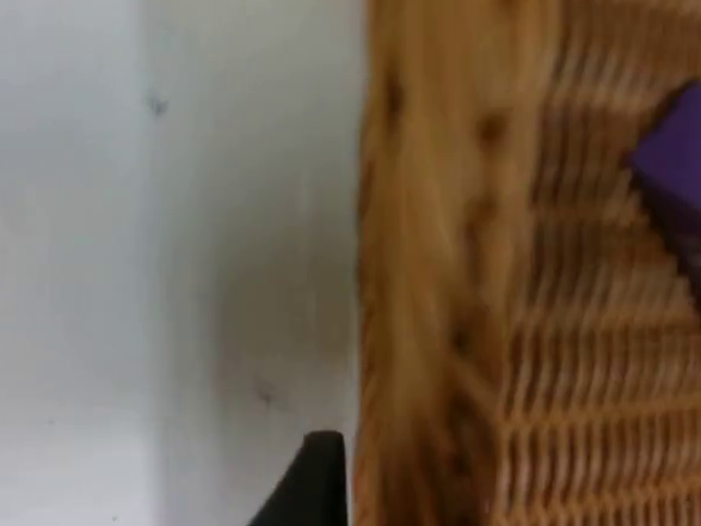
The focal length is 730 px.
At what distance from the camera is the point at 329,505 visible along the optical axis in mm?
131

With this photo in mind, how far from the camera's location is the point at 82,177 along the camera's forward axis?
5.19 inches

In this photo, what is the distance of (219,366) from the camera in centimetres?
14.8

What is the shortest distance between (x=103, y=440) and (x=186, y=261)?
3.7cm

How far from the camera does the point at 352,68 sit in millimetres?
152

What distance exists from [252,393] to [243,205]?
0.128ft

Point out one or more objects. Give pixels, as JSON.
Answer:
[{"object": "purple block", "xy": [695, 205]}]

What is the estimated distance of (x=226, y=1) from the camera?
138 mm

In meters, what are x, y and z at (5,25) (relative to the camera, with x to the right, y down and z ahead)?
(-0.057, -0.039, 0.123)

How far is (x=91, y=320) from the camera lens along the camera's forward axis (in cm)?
13.6

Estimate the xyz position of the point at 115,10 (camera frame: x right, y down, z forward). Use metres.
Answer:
(-0.041, -0.044, 0.130)

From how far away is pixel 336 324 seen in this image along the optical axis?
15.8cm

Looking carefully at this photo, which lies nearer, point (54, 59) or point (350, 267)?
point (54, 59)

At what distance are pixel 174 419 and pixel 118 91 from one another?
0.206ft

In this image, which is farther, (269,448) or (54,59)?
(269,448)

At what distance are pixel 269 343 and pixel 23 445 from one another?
0.159ft

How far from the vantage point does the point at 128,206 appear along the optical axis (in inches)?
5.36
